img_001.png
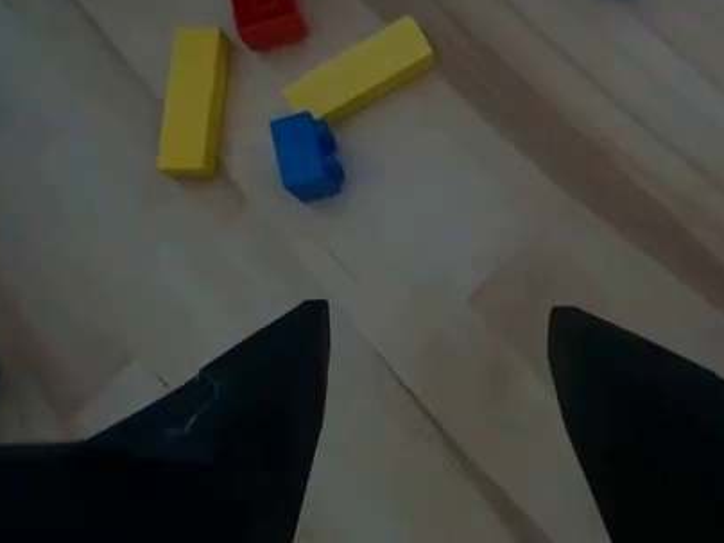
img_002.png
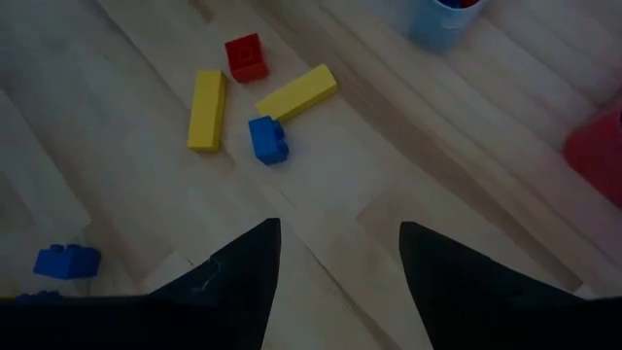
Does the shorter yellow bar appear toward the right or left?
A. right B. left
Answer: B
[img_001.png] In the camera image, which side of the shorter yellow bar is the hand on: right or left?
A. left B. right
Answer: B
